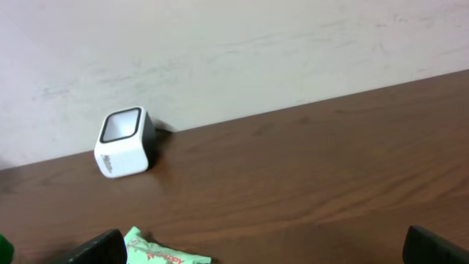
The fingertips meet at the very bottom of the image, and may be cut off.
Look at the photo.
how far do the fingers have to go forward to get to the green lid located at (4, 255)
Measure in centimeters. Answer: 13.3
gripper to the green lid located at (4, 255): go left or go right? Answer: left
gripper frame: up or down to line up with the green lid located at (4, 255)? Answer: down
